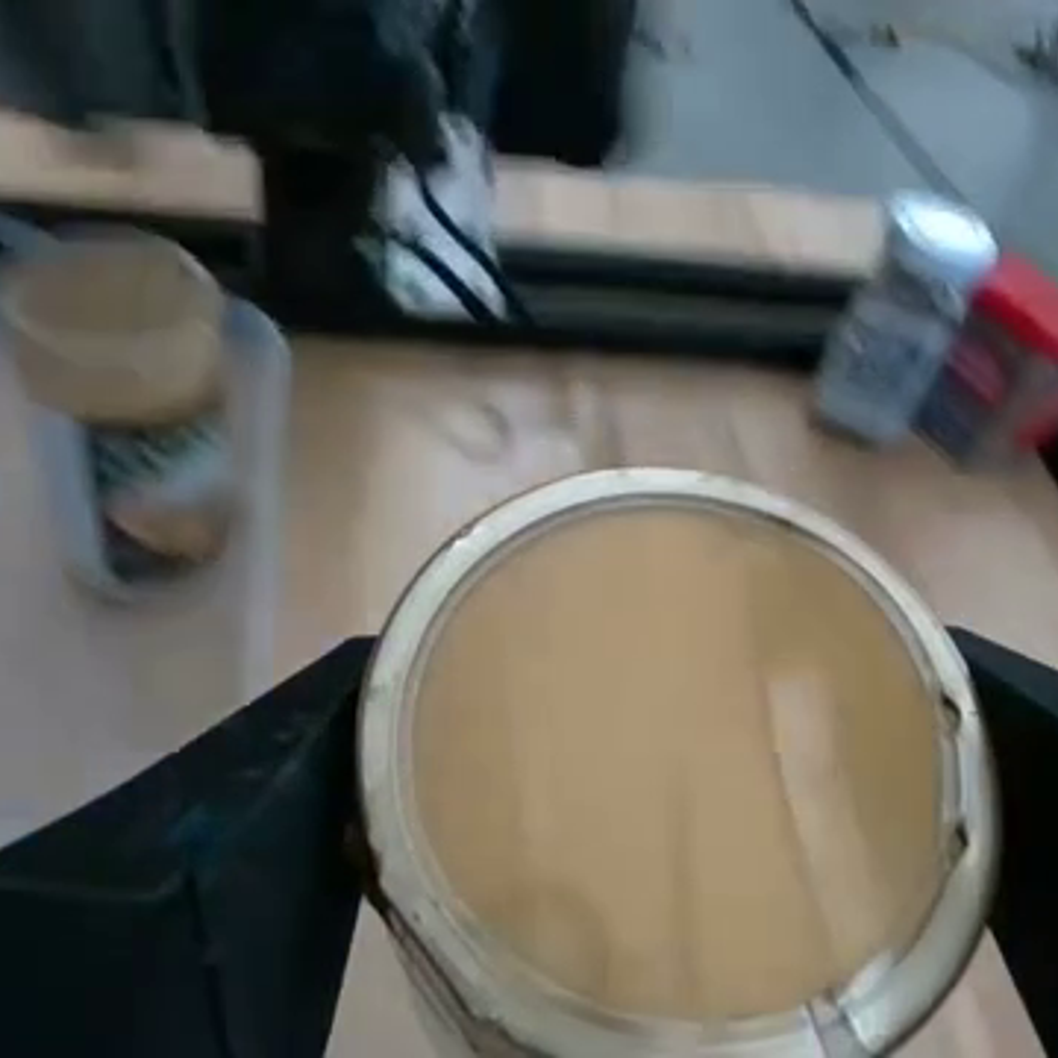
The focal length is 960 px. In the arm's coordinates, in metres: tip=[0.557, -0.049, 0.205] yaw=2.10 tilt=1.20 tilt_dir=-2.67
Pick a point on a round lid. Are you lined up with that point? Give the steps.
Round lid: pixel (668, 733)
Spot straight below the gripper: (647, 693)
Error right in the image ~ -0.002 m
Error up in the image ~ -0.016 m
Image right, in the arm's axes = (cos(yaw), sin(yaw)) = (cos(2.10), sin(2.10)) = (-0.505, 0.863)
Image up, in the arm's axes = (-sin(yaw), cos(yaw)) = (-0.863, -0.505)
Move = error right * image right + error up * image up = -0.002 * (-0.505, 0.863) + (-0.016) * (-0.863, -0.505) = (0.015, 0.006) m
New position = tip + move = (0.557, -0.049) + (0.015, 0.006) = (0.572, -0.043) m
Length of the move = sqrt(0.015**2 + 0.006**2) = 0.016 m
Lined up (within 0.02 m)? 0.016 < 0.02, so yes
